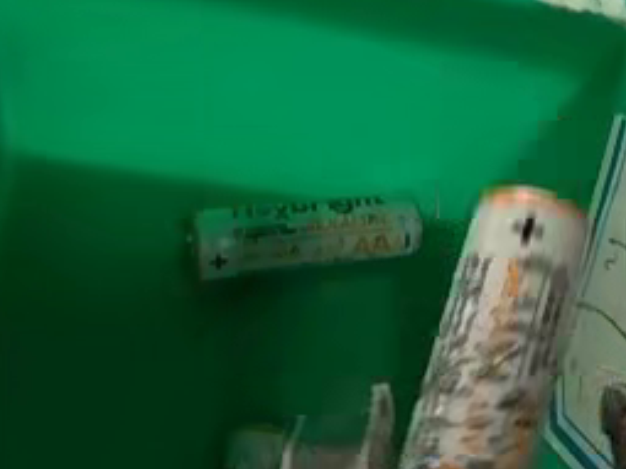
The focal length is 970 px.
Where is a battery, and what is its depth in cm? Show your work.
Location: (472, 440)
Edge pixels: (423, 383), (544, 416)
Size in the image = √((544 - 423)² + (416 - 383)²) = 125 px
Actual size ≈ 1.9 cm
Distance = focal length × actual size / size in the image = 970 × 1.9 / 125 = 14.7 cm
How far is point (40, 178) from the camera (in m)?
0.195
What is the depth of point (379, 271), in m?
0.211
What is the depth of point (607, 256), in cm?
15.6
